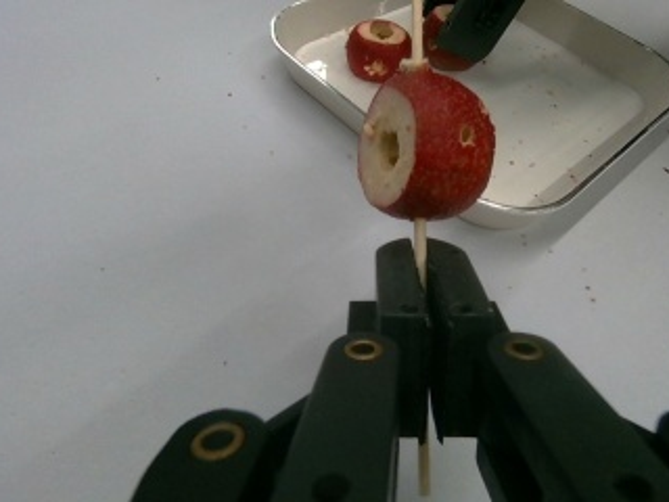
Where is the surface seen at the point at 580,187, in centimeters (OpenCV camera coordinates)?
(8.6, -2.2, 15.2)

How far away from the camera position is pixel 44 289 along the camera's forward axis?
142 mm

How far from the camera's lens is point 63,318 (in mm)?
137

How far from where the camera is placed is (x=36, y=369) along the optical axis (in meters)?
0.13

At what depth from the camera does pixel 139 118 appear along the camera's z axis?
0.615ft

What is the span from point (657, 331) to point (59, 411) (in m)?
0.18

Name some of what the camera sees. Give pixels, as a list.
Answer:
- thin wooden skewer (419, 235)

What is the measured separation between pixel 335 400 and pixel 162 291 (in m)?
0.10

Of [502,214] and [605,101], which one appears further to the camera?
[605,101]

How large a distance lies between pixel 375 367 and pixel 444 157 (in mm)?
36

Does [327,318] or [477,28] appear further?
[477,28]

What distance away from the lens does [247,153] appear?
7.05 inches

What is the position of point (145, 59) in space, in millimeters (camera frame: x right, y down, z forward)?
(-84, -86, 210)

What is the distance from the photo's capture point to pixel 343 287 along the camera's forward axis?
14.7cm

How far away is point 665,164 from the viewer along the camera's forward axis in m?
0.19

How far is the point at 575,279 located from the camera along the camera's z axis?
0.500 ft

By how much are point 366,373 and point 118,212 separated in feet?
0.42

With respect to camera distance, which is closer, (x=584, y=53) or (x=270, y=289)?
(x=270, y=289)
